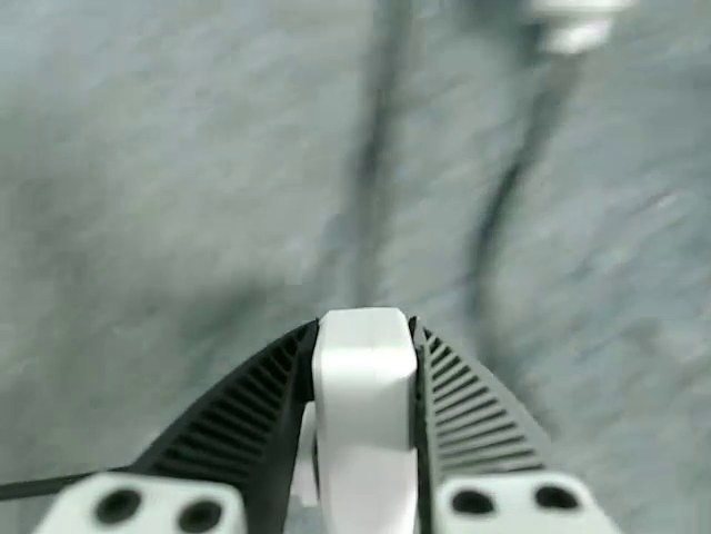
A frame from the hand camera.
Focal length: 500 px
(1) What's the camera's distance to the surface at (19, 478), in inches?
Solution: Around 8.0 inches.
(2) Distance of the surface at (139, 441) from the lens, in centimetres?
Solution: Around 18.8 centimetres.
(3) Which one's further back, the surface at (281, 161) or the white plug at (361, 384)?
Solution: The surface at (281, 161).
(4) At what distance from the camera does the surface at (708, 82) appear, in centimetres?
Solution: Around 13.4 centimetres.
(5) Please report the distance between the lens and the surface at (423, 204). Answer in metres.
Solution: Around 0.152 metres.
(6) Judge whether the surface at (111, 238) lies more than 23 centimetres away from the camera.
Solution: Nope.
